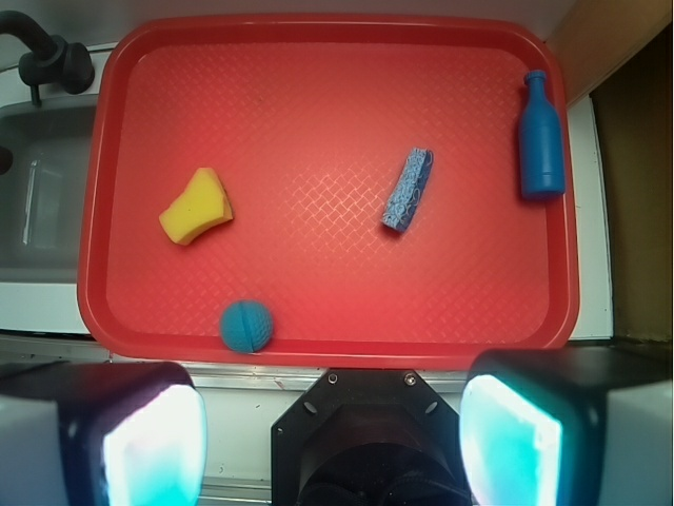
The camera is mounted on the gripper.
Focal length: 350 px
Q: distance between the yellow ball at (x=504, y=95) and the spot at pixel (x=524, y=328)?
Not in this picture
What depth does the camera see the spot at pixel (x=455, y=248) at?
11.5 inches
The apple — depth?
Not in view
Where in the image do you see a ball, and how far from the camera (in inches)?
(x=248, y=326), 9.9 inches
